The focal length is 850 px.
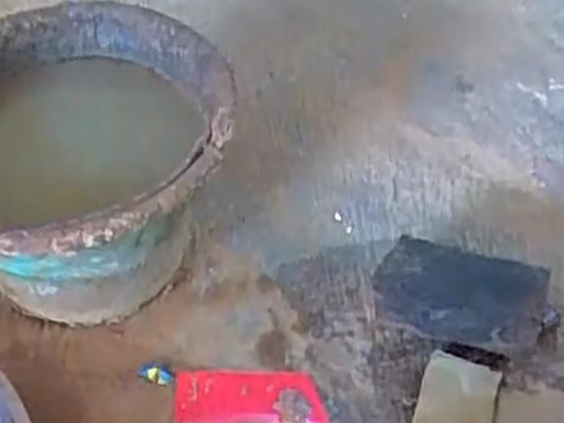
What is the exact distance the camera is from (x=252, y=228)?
2.477 ft

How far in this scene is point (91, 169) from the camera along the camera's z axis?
729 millimetres

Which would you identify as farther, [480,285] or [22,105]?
[22,105]

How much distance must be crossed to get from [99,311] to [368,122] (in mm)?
336

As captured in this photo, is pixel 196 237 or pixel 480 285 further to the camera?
pixel 196 237

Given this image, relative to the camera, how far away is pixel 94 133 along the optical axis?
730 mm

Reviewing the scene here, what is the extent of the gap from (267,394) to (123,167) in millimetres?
229

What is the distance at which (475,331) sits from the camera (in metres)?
0.65

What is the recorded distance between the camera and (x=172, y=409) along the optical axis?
2.043 feet

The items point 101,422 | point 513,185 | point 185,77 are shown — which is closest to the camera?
point 101,422

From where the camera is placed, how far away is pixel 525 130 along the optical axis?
0.84 meters

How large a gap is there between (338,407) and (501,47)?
0.45m

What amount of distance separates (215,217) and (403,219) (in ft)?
0.54

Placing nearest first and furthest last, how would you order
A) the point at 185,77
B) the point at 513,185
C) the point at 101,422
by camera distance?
the point at 101,422 → the point at 185,77 → the point at 513,185

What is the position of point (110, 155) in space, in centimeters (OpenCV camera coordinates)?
(-14.9, -4.8, 73.2)

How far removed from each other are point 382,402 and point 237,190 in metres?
0.24

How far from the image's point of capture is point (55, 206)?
2.368 feet

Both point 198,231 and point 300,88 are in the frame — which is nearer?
point 198,231

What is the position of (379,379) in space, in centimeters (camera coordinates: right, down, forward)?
(7.3, 12.7, 65.4)

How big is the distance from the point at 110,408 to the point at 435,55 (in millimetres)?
494

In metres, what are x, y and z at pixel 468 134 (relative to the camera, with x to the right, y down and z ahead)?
(0.176, -0.073, 0.839)

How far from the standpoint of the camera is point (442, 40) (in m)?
0.92

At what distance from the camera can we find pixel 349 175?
781 mm
